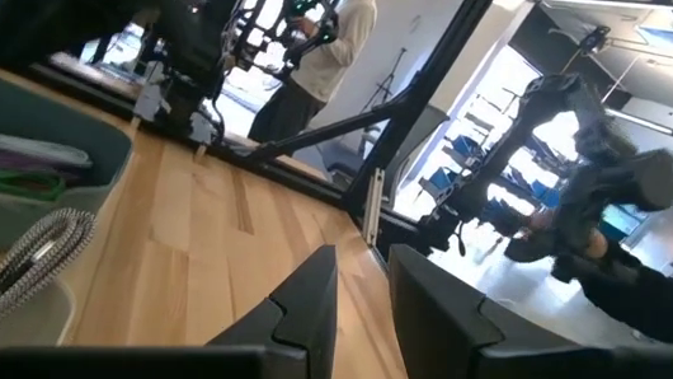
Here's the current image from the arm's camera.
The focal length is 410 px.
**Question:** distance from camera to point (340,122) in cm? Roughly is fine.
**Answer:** 75cm.

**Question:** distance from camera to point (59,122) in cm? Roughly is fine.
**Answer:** 38cm.

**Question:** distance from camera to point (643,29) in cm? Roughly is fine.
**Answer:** 388cm.

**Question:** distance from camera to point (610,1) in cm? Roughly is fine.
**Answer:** 341cm.

